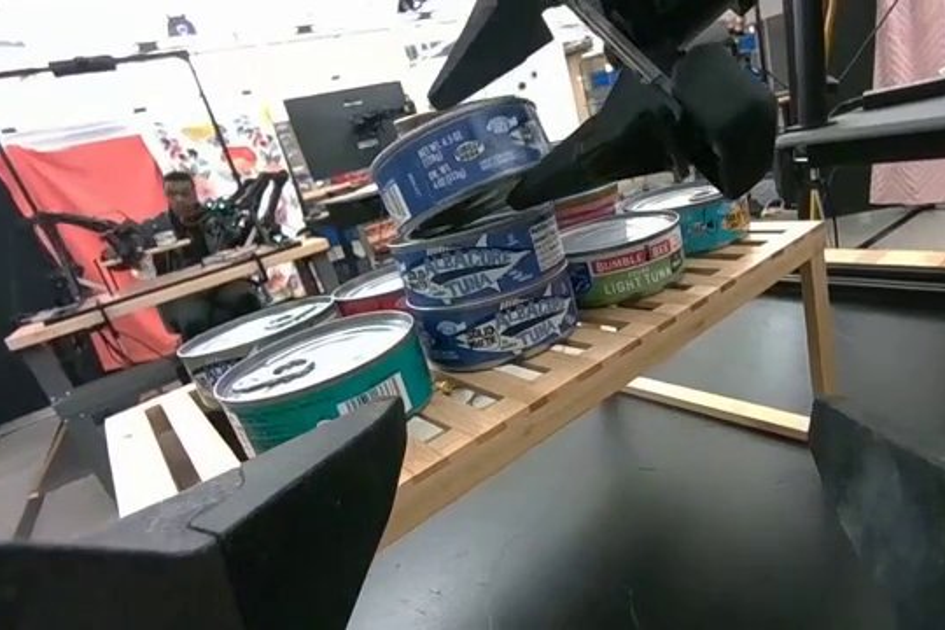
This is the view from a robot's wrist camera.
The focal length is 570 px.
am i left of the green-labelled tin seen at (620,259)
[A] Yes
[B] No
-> A
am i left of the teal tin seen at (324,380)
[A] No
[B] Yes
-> A
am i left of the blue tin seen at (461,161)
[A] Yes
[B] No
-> B
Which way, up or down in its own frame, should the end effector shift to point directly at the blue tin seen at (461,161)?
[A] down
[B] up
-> B
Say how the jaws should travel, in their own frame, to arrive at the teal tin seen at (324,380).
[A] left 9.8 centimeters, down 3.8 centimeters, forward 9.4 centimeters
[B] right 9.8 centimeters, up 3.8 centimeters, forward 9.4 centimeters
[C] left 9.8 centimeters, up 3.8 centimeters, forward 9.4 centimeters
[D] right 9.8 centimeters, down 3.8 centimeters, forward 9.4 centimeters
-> A
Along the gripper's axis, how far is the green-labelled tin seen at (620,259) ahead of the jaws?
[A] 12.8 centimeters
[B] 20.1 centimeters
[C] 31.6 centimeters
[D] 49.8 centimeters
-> B
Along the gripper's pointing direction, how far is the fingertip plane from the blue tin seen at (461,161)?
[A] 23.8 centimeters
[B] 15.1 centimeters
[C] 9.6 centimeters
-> B
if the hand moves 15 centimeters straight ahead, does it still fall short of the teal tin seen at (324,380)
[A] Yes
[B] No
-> B
